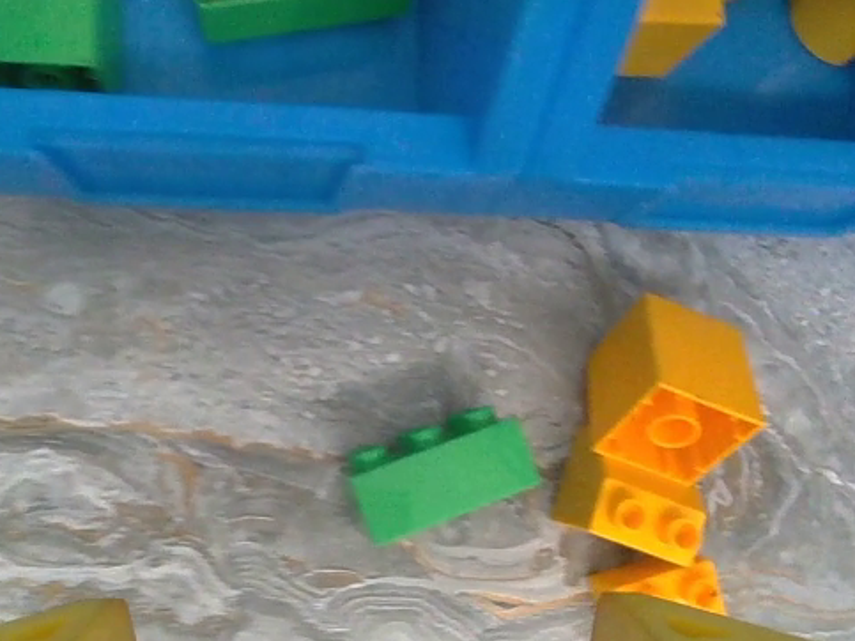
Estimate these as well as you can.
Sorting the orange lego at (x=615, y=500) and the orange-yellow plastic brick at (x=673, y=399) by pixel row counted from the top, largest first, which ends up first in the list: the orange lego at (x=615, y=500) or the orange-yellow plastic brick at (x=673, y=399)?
the orange lego
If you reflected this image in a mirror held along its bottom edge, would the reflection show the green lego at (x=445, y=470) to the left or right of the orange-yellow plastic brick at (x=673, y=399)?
left
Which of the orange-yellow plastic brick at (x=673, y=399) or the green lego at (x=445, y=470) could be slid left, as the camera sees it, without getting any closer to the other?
the green lego
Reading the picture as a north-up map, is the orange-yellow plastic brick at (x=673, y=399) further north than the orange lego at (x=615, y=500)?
yes
